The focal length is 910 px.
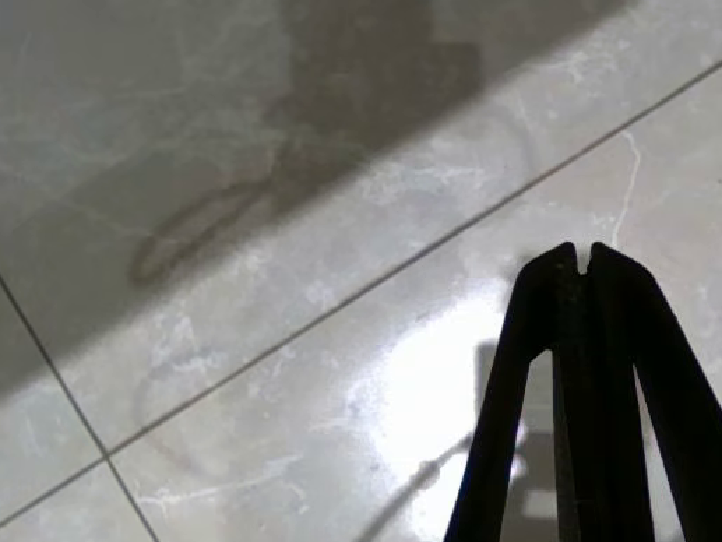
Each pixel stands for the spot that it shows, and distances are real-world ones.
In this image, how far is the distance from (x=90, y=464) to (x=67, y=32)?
330 millimetres

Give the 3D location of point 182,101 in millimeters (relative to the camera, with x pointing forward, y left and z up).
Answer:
(730, 130, 127)

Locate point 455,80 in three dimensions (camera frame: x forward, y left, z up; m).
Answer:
(0.700, -0.076, 0.144)

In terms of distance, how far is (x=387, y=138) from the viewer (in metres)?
0.70

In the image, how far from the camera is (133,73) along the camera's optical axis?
2.426ft

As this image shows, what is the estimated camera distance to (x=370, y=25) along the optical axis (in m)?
0.72

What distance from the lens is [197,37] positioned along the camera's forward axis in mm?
736

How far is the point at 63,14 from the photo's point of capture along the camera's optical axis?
2.479ft

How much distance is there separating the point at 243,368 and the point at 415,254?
15.3cm

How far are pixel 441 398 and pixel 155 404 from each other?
0.21 m

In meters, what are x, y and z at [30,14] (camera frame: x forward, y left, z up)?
(0.760, 0.248, 0.195)

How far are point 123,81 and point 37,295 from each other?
0.17m

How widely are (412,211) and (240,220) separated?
129mm

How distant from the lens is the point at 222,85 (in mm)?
727

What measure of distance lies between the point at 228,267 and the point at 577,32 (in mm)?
319

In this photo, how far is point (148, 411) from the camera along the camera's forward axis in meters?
0.70

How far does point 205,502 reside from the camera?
27.06 inches

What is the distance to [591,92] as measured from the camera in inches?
26.82
